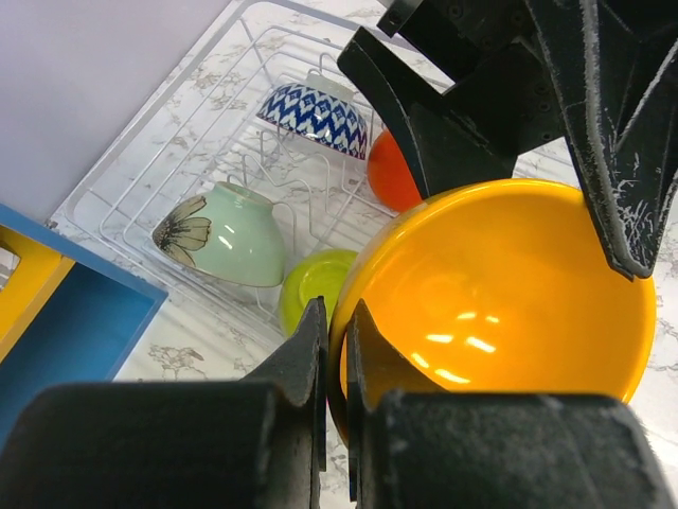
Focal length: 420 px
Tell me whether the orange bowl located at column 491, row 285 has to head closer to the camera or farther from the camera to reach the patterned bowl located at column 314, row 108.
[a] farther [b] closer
a

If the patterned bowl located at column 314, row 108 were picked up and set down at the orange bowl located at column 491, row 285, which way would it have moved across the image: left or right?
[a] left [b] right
b

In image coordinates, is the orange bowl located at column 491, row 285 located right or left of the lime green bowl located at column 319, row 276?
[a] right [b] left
a

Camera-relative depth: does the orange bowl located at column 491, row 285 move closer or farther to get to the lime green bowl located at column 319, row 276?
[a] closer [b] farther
b

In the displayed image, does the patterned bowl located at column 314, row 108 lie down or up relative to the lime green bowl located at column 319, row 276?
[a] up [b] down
a

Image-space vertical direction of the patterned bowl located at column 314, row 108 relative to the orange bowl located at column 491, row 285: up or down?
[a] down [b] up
b

